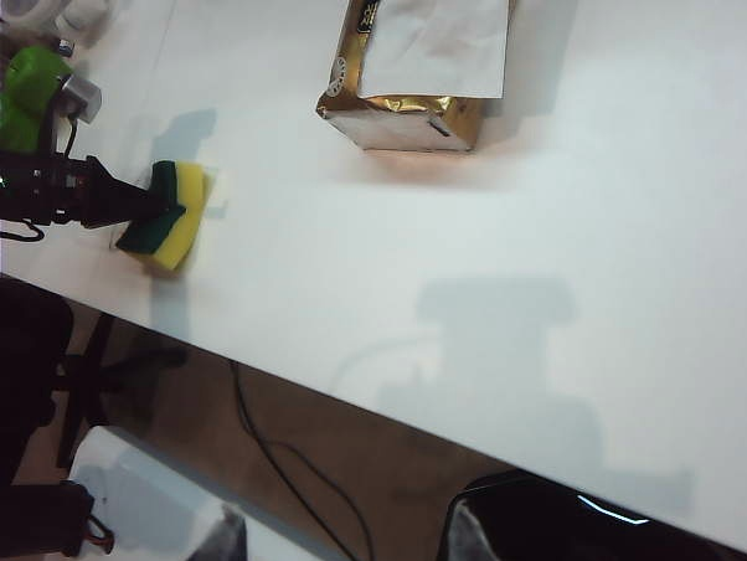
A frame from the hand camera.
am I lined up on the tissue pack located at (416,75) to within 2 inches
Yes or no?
Yes.
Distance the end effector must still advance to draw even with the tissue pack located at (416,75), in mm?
About 283 millimeters.
